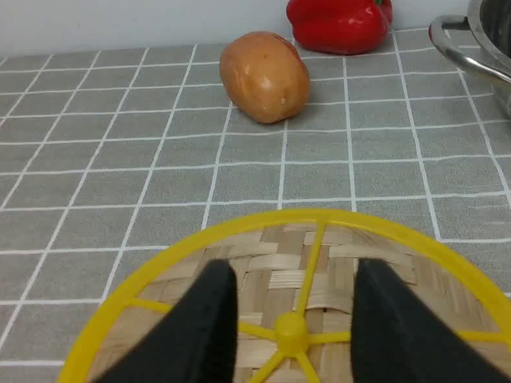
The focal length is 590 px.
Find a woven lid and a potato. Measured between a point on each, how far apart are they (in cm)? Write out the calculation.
Woven lid: at (278, 250), depth ≈ 30.3 cm
Potato: at (263, 72), depth ≈ 38.5 cm
Offset in the image plane ≈ 10.4 cm
Depth offset = 38.5 - 30.3 = 8.2 cm
Total distance = √(offset in the image plane² + depth offset²) = √(10.4² + 8.2²) = 13.2 cm
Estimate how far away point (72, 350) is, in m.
0.258
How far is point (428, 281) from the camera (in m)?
0.282
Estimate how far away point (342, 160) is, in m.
0.377
